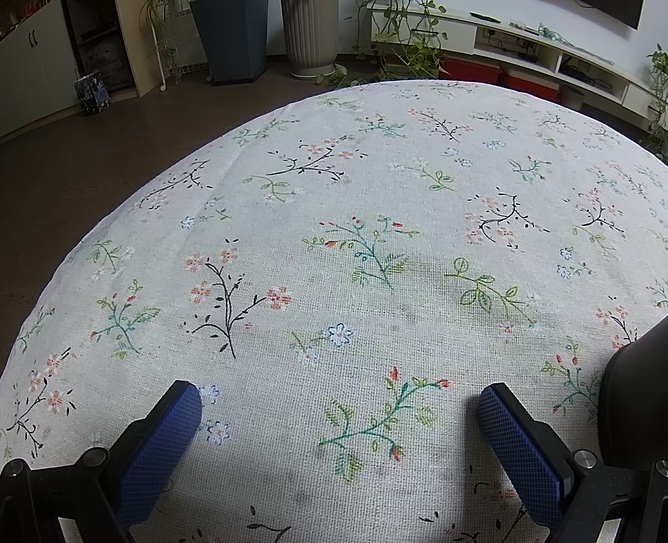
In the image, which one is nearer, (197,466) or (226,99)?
(197,466)

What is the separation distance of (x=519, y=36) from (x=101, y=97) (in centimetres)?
247.0

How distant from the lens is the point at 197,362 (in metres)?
0.120

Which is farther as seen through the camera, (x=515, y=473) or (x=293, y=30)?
(x=293, y=30)

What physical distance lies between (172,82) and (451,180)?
225.0 centimetres

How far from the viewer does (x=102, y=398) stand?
0.108m

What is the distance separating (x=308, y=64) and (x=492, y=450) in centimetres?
176.2

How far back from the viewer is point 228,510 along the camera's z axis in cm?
8.3

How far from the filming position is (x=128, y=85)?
1638 mm

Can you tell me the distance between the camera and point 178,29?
1535 millimetres

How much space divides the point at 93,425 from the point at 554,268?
22.6 cm

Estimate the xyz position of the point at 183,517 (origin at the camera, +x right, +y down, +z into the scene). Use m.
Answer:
(-0.050, 0.079, 0.080)

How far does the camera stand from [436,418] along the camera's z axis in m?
0.106

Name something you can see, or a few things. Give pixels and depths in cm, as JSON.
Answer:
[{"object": "floral tablecloth", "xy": [395, 216], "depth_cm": 17.0}]

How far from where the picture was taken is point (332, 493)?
9.1 centimetres

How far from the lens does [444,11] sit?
1185mm

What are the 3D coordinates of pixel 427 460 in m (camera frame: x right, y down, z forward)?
(0.032, 0.063, 0.097)

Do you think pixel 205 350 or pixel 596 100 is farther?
pixel 596 100
